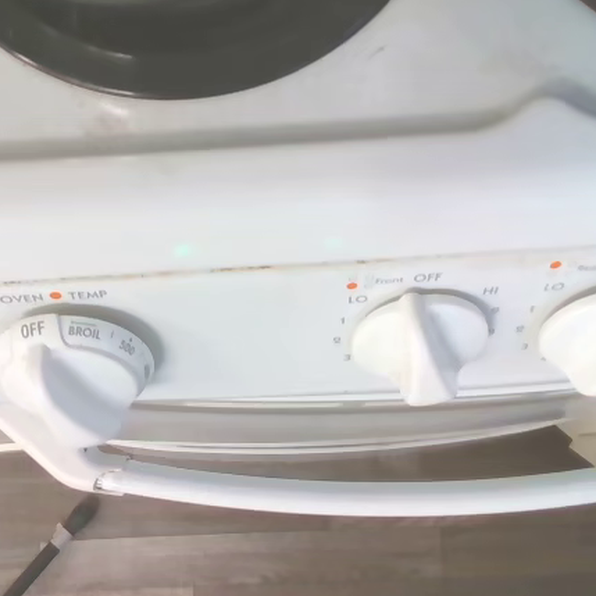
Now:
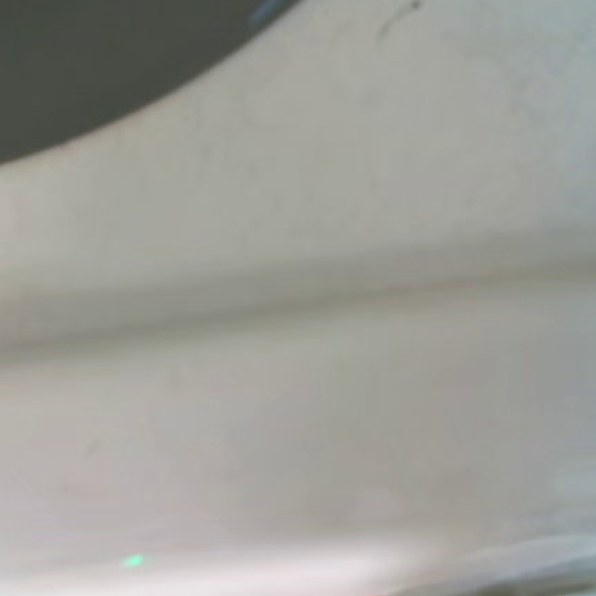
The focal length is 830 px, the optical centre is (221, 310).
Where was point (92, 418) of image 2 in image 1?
[264, 163]
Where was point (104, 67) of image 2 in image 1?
[273, 62]
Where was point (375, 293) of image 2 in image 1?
[359, 138]
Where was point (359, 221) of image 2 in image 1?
[356, 119]
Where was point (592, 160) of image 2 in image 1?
[439, 104]
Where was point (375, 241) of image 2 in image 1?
[361, 125]
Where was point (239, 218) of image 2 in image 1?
[314, 115]
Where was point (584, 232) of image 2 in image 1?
[434, 127]
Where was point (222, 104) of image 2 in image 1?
[311, 77]
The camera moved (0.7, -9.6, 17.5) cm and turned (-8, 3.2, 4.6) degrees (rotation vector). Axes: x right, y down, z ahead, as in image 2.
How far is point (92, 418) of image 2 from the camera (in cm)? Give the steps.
Same point in image 1: (264, 163)
Lens distortion: small
With the camera's turn undone = (264, 163) rotated by (8, -3.2, -4.6) degrees = (201, 39)
Parallax in y = 39 - 418 = -379 px
Pixels from centre = 39 - 310 = -271 px
Depth = (focal length * move down - pixels from centre * move ahead) / parallax = (830 * (-9.6) - (-271) * 17.5) / (-379) = (-7968 - (-4742.5)) / (-379) = -3225.5 / (-379) = 8.5 cm
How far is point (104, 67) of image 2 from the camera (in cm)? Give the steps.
Same point in image 1: (273, 62)
Lens distortion: small
With the camera's turn undone = (273, 62) rotated by (8, -3.2, -4.6) degrees = (202, -72)
Parallax in y = -72 - 67 = -139 px
Pixels from centre = -72 - 310 = -382 px
Depth = (focal length * move down - pixels from centre * move ahead) / parallax = (830 * (-9.6) - (-382) * 17.5) / (-139) = (-7968 - (-6685)) / (-139) = -1283 / (-139) = 9.2 cm
